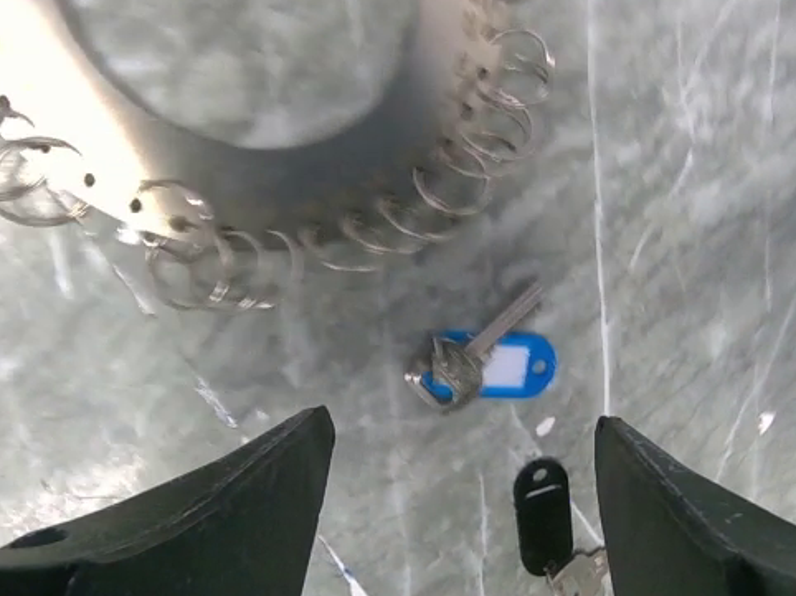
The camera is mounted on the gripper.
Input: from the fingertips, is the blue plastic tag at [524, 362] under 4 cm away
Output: no
